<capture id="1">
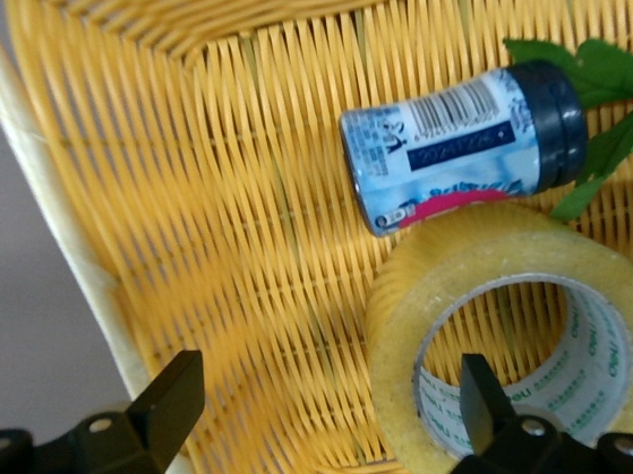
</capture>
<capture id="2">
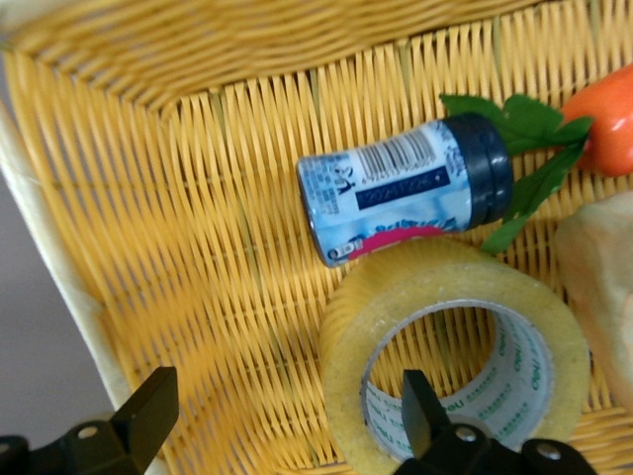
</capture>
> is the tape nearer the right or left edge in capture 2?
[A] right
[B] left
A
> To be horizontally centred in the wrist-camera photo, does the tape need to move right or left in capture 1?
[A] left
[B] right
A
